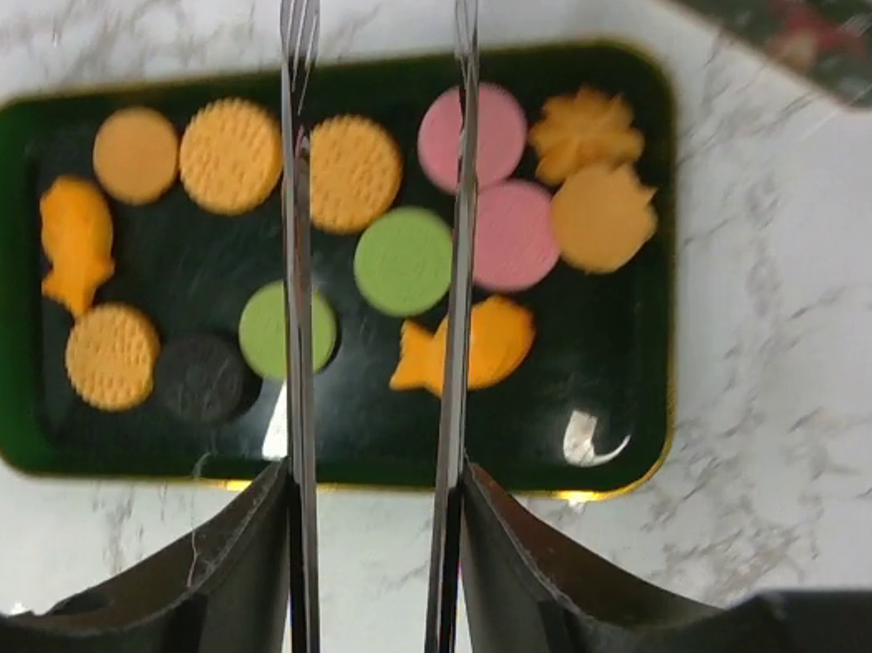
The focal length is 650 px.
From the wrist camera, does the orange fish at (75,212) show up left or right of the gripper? left
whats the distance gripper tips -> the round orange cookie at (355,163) 17 centimeters
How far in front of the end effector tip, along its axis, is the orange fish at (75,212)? 18 centimeters
